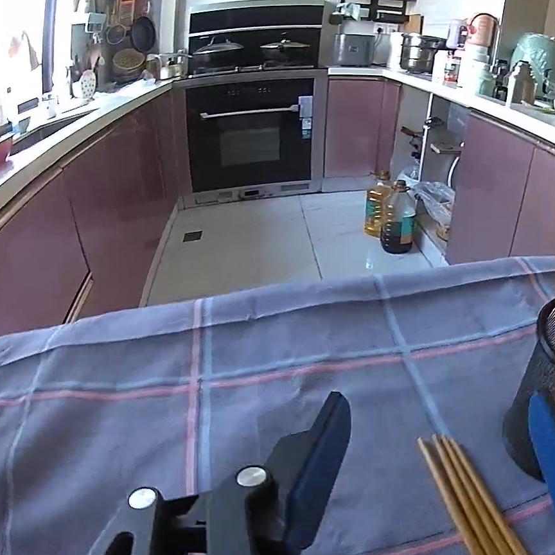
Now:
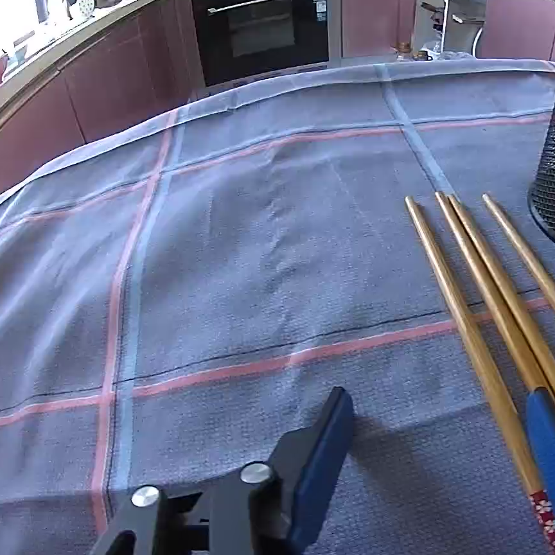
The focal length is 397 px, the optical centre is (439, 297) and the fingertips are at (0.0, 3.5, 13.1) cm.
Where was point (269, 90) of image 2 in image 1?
[284, 300]
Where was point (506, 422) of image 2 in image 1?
out of view
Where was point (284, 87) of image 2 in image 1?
[298, 299]
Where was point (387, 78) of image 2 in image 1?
[385, 295]
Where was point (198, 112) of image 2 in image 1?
[221, 314]
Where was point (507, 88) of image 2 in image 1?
[485, 301]
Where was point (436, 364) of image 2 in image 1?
out of view
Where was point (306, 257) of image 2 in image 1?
[343, 492]
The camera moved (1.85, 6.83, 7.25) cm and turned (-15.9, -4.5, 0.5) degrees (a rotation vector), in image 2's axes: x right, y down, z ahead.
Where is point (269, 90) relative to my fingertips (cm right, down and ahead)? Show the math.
In image 1: (284, 300)
Lens distortion: too large to triangulate
Estimated depth ≈ 24.2 cm
Right of the camera ≈ -12.5 cm
Down from the camera ≈ -15.2 cm
From the fingertips = (right, down, depth) - fingertips = (-12.5, -15.2, 24.2) - (0.0, 3.5, 13.1) = (-12.5, -18.7, 11.1) cm
If I closed now, would that point be between the fingertips? no
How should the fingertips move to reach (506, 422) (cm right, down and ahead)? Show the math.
In image 1: out of view, so can't triangulate
Estimated depth ≈ 12.2 cm
Right of the camera ≈ 2.2 cm
Down from the camera ≈ 4.0 cm
From the fingertips = (right, down, depth) - fingertips = (2.2, 4.0, 12.2) - (0.0, 3.5, 13.1) = (2.2, 0.5, -0.9) cm
If I closed now, would that point be between the fingertips? maybe
